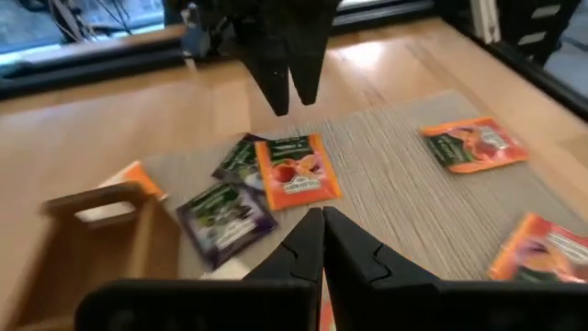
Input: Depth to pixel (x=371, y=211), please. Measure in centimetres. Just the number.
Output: 25.0
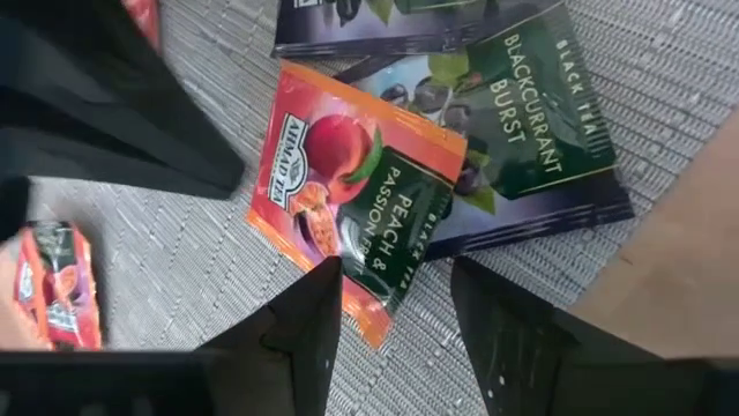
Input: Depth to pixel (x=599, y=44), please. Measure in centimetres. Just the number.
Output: 8.6
